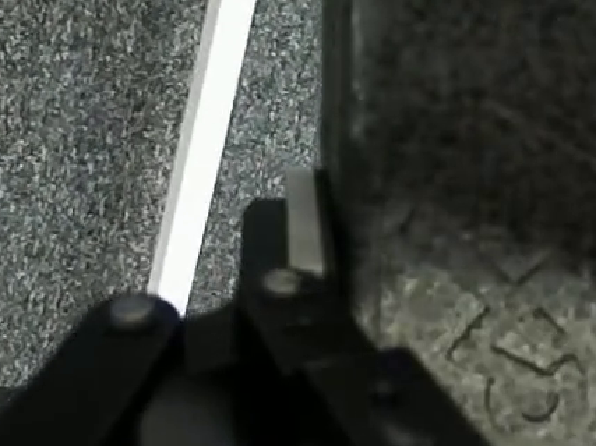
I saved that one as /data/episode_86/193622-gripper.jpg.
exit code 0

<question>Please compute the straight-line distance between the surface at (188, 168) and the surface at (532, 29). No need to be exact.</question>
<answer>74 cm</answer>
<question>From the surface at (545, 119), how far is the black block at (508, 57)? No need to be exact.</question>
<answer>1 cm</answer>
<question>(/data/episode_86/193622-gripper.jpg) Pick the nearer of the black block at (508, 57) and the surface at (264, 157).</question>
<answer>the black block at (508, 57)</answer>
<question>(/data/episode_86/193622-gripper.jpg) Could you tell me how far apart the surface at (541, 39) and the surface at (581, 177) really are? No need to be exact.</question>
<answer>2 cm</answer>
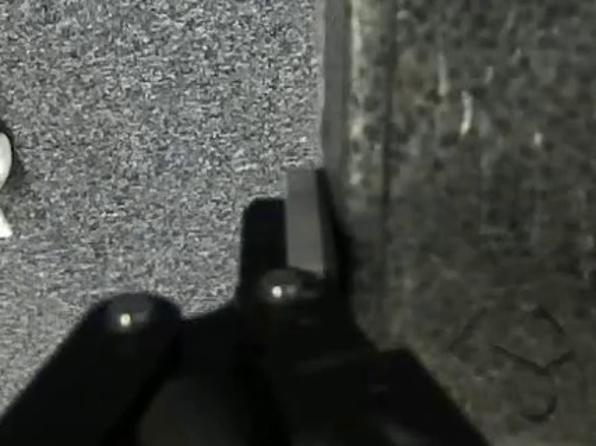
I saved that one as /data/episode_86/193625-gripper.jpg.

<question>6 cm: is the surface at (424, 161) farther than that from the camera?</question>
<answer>yes</answer>
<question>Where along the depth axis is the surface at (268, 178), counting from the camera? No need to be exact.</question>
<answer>119 cm</answer>
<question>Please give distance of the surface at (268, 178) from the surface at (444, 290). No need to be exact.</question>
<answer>104 cm</answer>
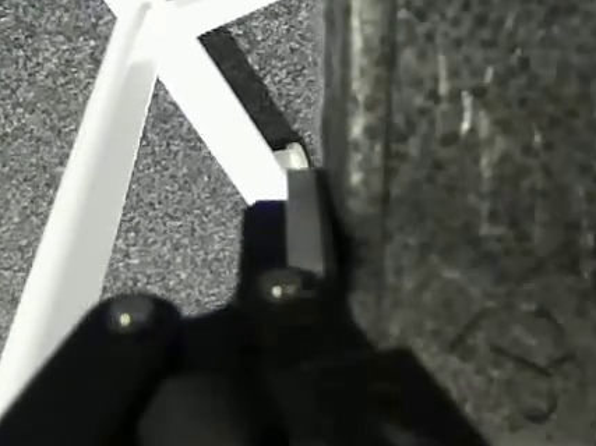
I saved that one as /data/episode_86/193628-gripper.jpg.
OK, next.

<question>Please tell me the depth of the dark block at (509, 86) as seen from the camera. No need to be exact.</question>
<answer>14 cm</answer>
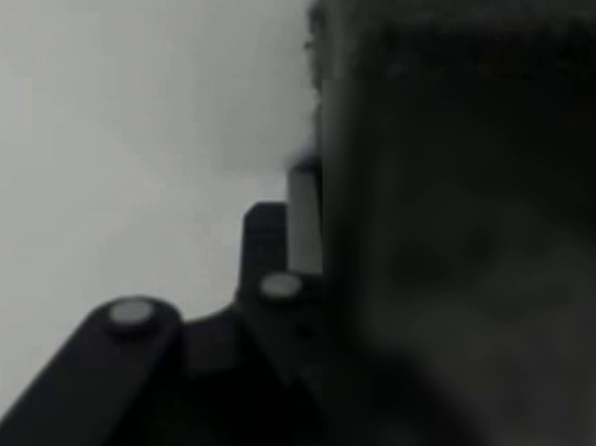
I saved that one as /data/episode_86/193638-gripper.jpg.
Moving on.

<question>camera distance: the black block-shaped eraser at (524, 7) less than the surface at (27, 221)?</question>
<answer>yes</answer>
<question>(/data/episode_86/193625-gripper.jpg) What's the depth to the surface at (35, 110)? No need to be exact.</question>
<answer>113 cm</answer>
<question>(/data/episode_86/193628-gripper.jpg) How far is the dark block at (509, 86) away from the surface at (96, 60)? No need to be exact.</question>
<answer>103 cm</answer>
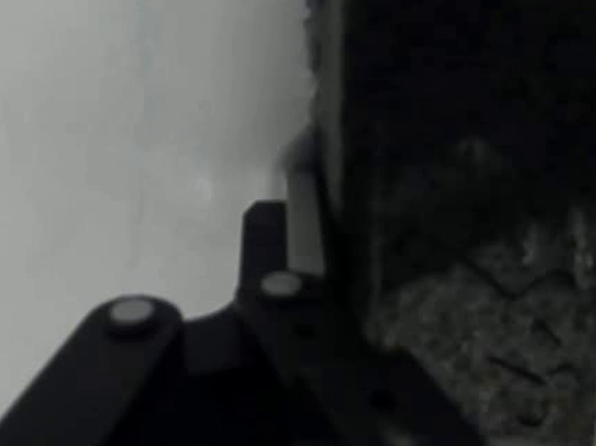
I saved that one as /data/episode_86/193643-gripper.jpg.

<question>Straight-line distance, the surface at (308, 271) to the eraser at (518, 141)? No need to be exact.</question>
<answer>3 cm</answer>
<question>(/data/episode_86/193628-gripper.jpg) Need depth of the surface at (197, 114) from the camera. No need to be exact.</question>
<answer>105 cm</answer>
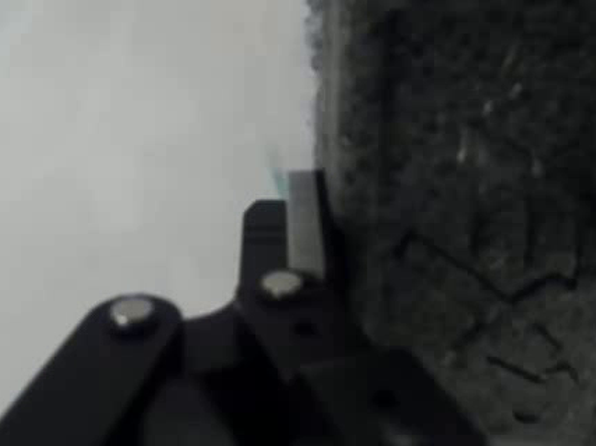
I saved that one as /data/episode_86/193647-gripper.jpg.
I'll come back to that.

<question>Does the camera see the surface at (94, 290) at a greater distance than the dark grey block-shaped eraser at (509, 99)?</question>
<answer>yes</answer>
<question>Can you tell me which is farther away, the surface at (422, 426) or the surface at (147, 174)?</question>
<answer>the surface at (147, 174)</answer>
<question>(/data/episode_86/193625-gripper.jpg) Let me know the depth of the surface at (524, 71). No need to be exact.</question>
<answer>14 cm</answer>
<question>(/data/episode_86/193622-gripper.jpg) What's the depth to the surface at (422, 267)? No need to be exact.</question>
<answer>15 cm</answer>
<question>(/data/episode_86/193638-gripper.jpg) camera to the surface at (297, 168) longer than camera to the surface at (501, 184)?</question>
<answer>yes</answer>
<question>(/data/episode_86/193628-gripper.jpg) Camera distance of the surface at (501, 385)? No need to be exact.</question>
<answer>16 cm</answer>
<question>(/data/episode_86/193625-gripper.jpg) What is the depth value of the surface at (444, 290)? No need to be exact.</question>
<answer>15 cm</answer>
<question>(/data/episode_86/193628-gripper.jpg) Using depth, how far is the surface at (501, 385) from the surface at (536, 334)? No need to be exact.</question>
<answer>1 cm</answer>
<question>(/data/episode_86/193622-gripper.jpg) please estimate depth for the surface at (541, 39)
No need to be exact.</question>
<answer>14 cm</answer>
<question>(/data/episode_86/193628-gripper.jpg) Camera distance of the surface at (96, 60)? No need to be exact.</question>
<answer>112 cm</answer>
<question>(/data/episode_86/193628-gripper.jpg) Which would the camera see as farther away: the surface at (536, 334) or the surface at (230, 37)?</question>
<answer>the surface at (230, 37)</answer>
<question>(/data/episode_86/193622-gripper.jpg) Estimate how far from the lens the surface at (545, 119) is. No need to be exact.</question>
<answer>14 cm</answer>
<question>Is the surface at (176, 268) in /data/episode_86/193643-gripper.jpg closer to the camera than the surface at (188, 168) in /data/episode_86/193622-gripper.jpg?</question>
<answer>yes</answer>
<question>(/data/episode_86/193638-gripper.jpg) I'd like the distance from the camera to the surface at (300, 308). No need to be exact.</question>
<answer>12 cm</answer>
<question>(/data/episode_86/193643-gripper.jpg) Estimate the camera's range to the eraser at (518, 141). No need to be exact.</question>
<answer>13 cm</answer>
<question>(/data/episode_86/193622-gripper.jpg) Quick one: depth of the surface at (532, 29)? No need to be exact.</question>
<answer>14 cm</answer>
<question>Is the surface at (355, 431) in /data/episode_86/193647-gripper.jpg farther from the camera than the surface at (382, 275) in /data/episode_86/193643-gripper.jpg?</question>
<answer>no</answer>
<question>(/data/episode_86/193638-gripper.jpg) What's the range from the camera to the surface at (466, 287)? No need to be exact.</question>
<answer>13 cm</answer>
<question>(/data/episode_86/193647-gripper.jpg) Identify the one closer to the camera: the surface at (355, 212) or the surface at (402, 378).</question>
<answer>the surface at (402, 378)</answer>
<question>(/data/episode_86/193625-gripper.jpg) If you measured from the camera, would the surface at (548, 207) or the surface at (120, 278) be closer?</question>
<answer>the surface at (548, 207)</answer>
